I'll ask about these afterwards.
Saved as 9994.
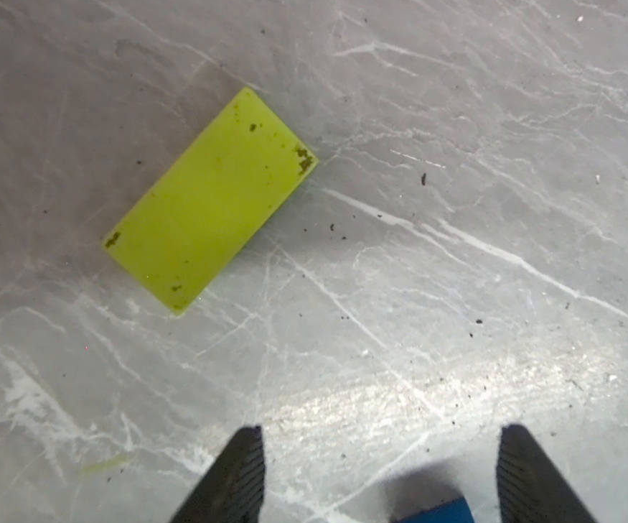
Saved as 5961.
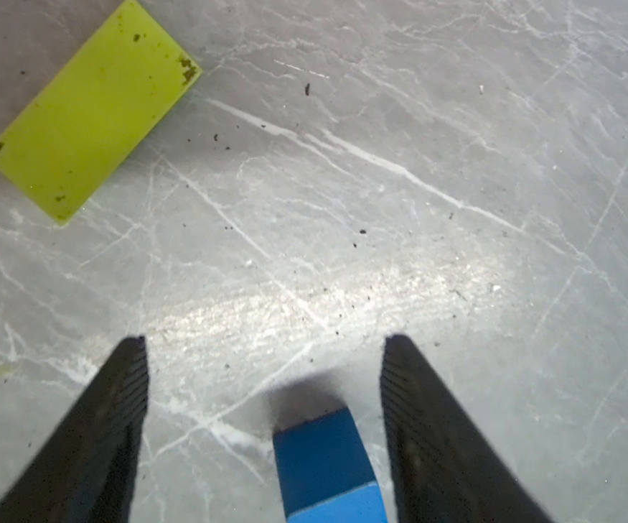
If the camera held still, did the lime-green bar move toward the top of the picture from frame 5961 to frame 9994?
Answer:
No.
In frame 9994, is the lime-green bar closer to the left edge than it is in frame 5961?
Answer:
No.
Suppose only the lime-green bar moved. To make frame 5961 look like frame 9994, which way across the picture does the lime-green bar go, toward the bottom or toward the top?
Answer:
Toward the bottom.
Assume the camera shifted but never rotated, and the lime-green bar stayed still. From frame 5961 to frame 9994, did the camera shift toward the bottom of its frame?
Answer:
No.
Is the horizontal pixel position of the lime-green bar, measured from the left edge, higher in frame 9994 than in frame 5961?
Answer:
Yes.
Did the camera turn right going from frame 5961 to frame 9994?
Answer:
No.
